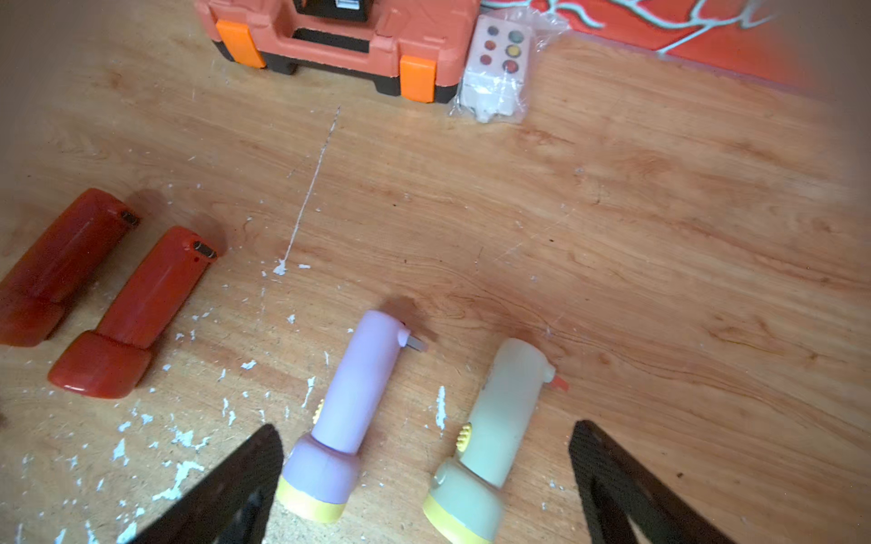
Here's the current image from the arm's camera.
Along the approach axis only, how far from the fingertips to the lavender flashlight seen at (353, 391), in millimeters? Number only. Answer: 87
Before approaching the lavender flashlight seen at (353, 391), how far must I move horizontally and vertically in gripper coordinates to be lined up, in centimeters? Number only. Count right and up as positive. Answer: (-5.1, -7.6)
